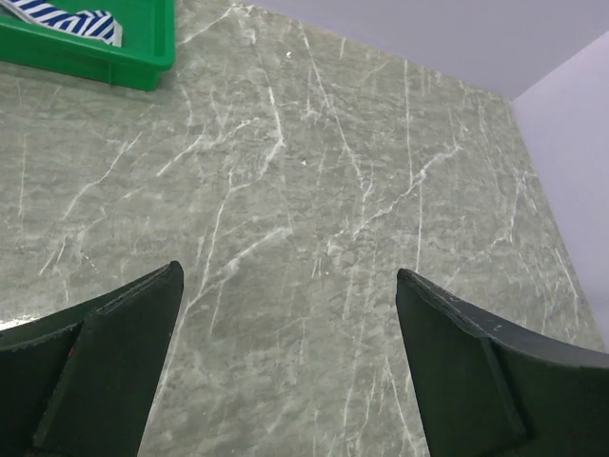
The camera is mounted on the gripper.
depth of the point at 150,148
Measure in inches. It's 16.5 in away.
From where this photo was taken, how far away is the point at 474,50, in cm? Somewhere near 75.7 cm.
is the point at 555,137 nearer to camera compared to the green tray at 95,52 No.
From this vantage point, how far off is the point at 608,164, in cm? 72.9 cm, roughly.
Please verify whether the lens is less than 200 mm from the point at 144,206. No.
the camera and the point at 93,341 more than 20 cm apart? No.
